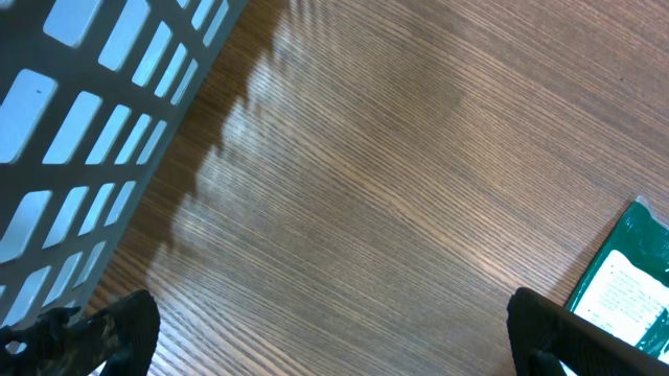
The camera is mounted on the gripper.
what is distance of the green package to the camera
23.6 cm.
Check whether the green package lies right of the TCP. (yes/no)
Yes.
